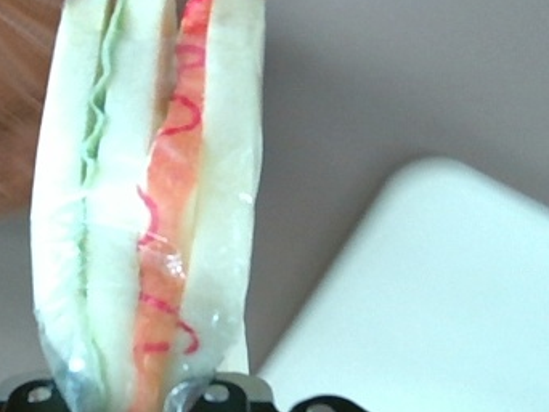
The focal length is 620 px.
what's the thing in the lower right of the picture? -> a white rounded-corner tray or board
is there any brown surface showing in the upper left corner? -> yes, there's a patch of reddish brown there.
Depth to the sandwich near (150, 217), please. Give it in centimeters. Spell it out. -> Twelve centimetres.
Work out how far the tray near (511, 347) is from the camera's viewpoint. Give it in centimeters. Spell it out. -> Forty-six centimetres.
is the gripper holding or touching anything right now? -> it seems to be at the end of a plastic-wrapped sandwich, though it's hard to tell if it's gripping it.
